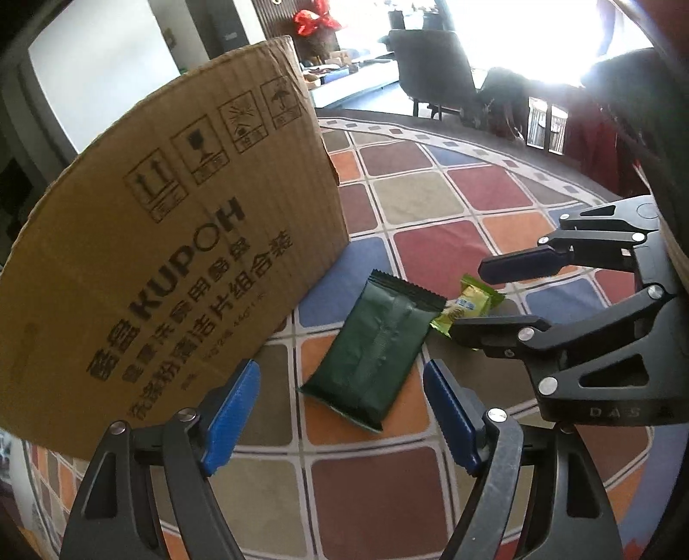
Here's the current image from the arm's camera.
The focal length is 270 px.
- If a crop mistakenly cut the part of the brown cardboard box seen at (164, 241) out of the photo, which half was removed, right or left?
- Left
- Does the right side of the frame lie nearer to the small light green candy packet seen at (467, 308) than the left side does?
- Yes
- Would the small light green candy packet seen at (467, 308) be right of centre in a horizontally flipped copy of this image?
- No
